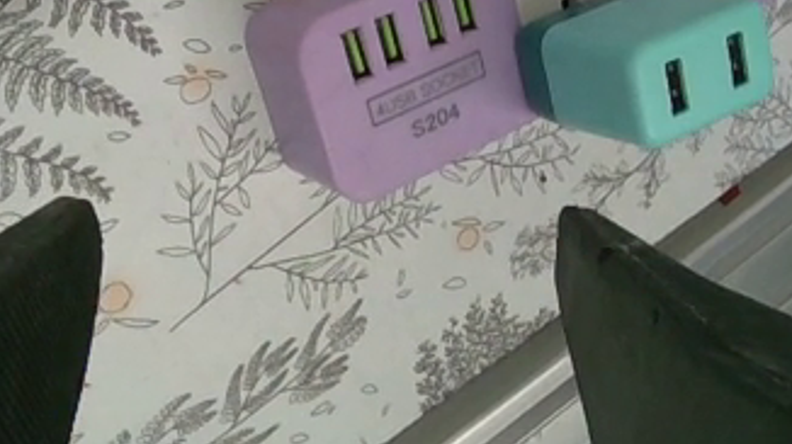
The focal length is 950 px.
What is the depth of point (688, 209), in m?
0.326
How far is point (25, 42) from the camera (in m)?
0.219
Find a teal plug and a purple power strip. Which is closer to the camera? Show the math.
Teal plug: pixel (642, 64), depth ≈ 20.3 cm
Purple power strip: pixel (365, 124), depth ≈ 22.8 cm
Depths: 20.3 < 22.8
Answer: teal plug
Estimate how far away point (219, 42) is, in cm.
24.0
